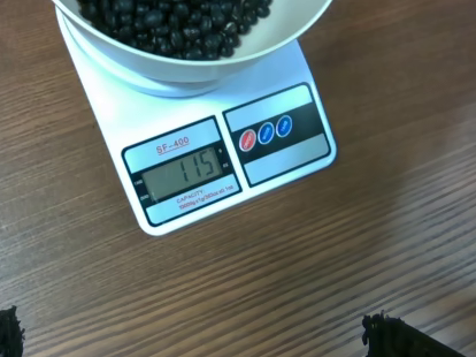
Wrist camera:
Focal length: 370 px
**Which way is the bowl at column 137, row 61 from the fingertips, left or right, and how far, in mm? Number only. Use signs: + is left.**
31

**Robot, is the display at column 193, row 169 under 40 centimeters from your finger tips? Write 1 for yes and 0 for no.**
1

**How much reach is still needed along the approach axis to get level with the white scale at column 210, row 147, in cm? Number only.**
17.2

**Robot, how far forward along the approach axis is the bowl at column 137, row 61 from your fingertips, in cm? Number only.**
11.6

